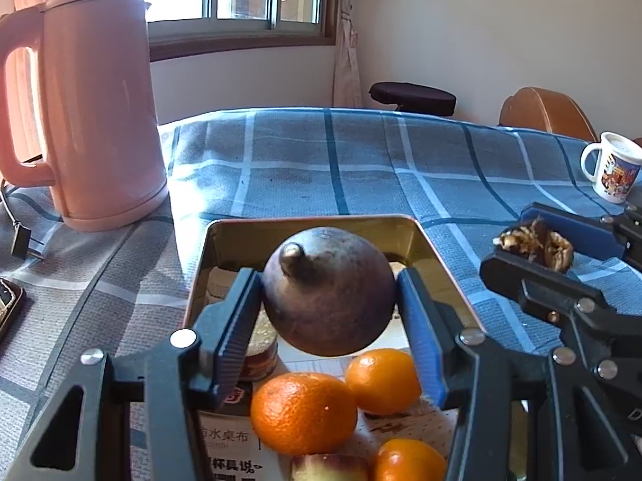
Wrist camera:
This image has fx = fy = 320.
If a printed copy of the photo were rotated by 180 degrees twice, where would the pink kettle be, right or left?
Answer: Left.
Of the two sideways gaps around the pink kettle, is the gap to the left border the larger one?
Answer: No.
To drag a selection box from the center of the pink kettle to the center of the dark round fruit located at 329,288 in top-origin pixel coordinates, would the y displacement be positive or negative?
Answer: Positive.
Would a line sliding down from the top of the photo reach the pink kettle before the dark round fruit located at 329,288?
Answer: Yes.
